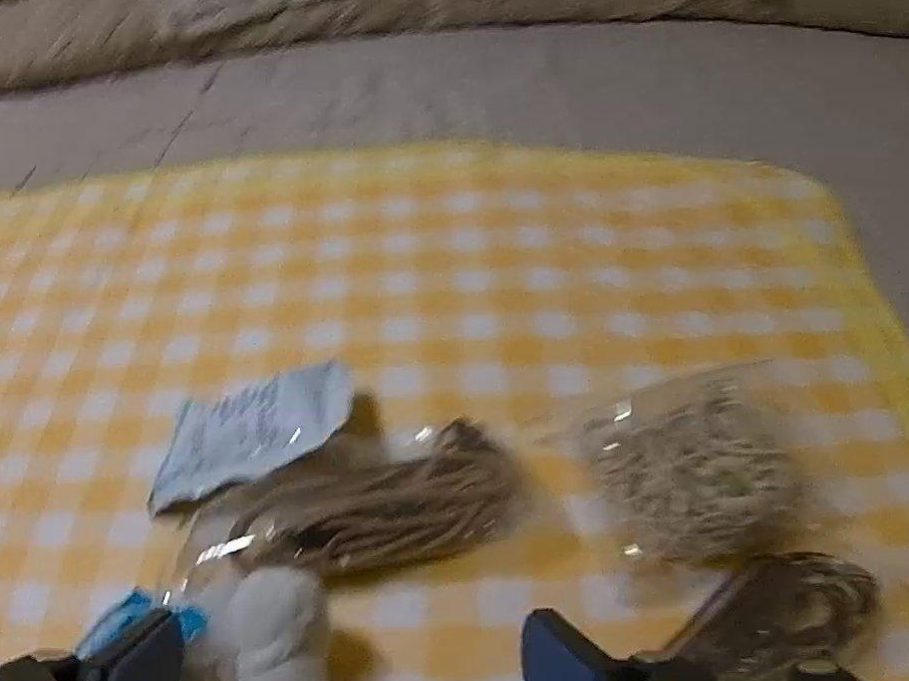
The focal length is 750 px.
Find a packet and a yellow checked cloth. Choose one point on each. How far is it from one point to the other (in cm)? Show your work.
Packet: pixel (255, 430), depth ≈ 30.2 cm
Yellow checked cloth: pixel (38, 335), depth ≈ 41.8 cm
Offset in the image plane ≈ 16.3 cm
Depth offset = 41.8 − 30.2 = 11.6 cm
Total distance = √(offset in the image plane² + depth offset²) = √(16.3² + 11.6²) = 20.0 cm
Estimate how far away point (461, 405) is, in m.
0.336
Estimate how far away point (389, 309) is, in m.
0.387
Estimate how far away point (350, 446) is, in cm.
31.4
